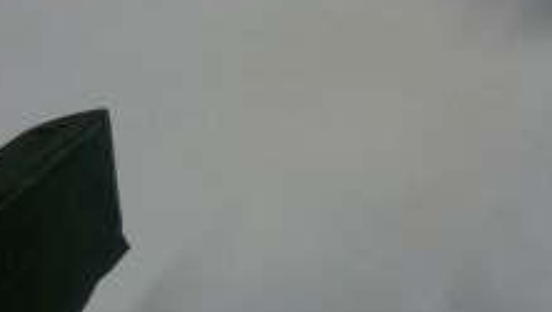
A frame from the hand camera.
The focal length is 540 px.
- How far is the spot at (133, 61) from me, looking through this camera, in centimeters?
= 28.7
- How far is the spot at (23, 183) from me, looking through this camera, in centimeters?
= 7.2
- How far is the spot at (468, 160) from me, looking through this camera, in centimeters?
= 21.8
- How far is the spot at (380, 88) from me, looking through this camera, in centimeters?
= 25.6
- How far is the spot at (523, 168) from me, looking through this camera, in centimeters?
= 21.2
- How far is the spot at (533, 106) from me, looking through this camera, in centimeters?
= 23.8
